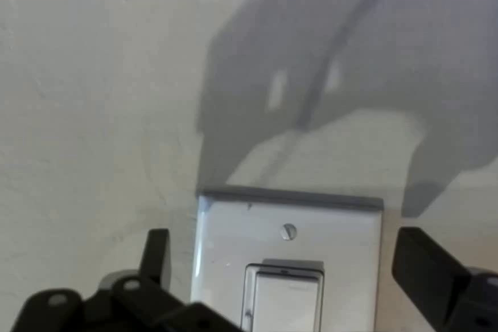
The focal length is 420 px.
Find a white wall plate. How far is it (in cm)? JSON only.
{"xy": [276, 237], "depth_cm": 17.6}
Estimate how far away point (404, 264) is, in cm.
15.4
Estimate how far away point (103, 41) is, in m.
0.190
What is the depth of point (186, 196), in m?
0.187
